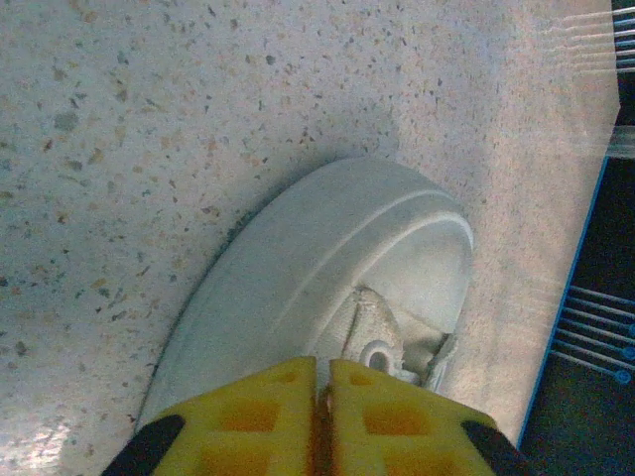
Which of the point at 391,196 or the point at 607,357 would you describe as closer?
the point at 391,196

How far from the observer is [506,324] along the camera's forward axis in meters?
0.384

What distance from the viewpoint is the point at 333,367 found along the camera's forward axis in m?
0.082

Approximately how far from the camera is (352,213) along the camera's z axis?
0.114m

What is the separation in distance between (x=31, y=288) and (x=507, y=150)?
0.297 meters

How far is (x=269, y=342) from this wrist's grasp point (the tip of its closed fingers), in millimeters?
16

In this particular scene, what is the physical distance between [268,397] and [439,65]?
0.600 ft

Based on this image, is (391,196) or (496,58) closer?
(391,196)

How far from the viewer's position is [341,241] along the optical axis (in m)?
0.108

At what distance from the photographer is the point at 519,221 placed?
34.2 centimetres

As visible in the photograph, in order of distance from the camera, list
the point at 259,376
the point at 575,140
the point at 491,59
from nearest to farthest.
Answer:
the point at 259,376 < the point at 491,59 < the point at 575,140

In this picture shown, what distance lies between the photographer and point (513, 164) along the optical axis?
0.986 feet

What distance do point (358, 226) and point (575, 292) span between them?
668 millimetres

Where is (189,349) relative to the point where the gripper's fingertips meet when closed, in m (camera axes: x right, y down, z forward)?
(-0.037, -0.003, 0.014)

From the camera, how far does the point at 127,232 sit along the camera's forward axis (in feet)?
0.335

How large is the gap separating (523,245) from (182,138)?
0.350 meters

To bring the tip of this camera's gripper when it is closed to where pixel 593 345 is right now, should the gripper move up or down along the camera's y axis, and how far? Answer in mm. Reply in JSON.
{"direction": "down", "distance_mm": 134}

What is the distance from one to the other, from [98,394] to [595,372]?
0.703 metres

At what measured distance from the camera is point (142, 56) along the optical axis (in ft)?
0.314

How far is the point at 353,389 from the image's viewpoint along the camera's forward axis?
73 mm

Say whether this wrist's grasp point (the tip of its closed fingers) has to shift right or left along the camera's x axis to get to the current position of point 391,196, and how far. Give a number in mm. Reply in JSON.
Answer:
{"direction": "right", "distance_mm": 22}

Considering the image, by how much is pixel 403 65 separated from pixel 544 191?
0.914ft

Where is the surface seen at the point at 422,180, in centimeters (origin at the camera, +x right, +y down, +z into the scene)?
(3.8, -2.1, 14.0)

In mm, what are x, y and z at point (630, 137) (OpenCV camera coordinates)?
(500, -160, 610)

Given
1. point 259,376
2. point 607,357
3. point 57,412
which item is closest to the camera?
point 259,376

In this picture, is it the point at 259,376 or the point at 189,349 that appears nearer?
the point at 259,376

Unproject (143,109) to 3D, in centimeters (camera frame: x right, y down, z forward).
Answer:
(-4.5, -3.3, 9.8)
